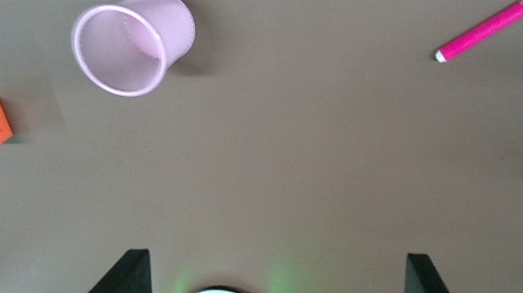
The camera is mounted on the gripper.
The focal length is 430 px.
Q1. Suppose the planner mirrors the frame horizontally. Which side, right or left, holds the light pink cup?
A1. Right

Q2. One statement says the light pink cup is right of the image centre; another says it is left. Which should be rejected, the second or the first?
A2. The first

